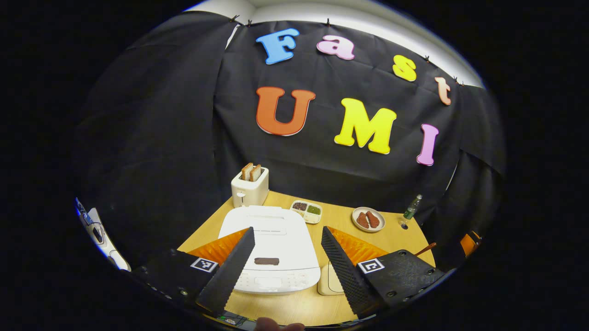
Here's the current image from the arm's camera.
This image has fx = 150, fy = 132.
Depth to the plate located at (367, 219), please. 63.8 cm from the camera.
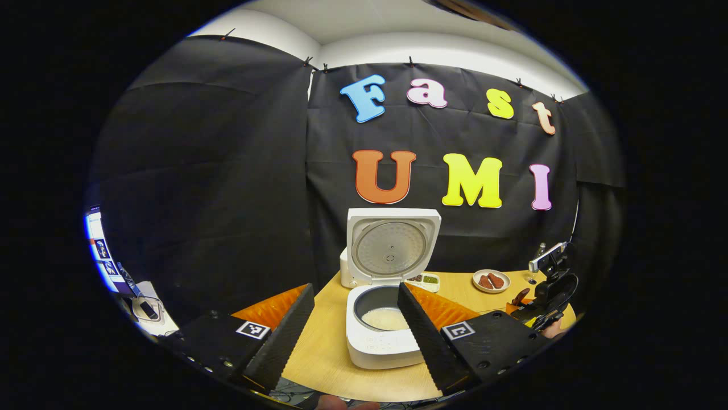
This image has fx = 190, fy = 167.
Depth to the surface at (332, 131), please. 88.8 cm from the camera.
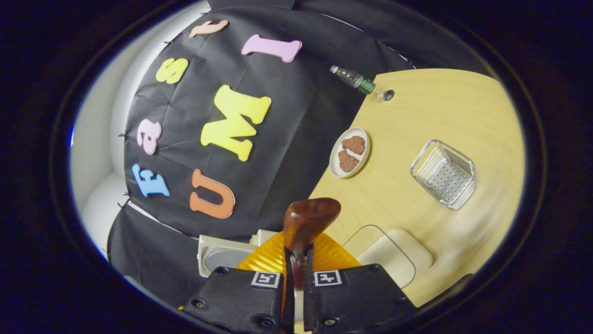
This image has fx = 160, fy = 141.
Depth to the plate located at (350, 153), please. 53.3 cm from the camera.
